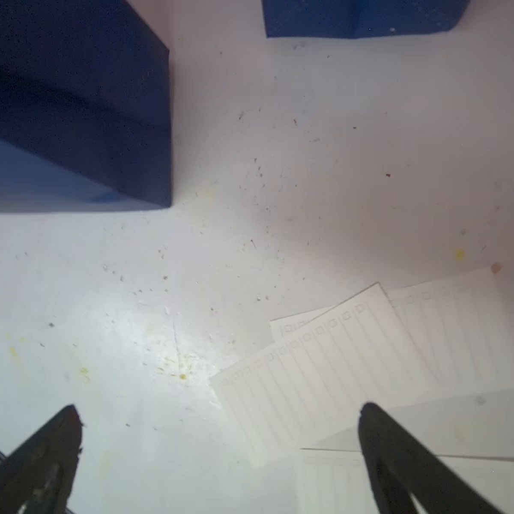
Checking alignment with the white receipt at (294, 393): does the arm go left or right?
That's right.
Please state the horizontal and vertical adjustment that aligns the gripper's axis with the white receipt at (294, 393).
Move 52 mm to the right and 90 mm down.
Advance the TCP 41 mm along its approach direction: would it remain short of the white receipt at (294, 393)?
yes
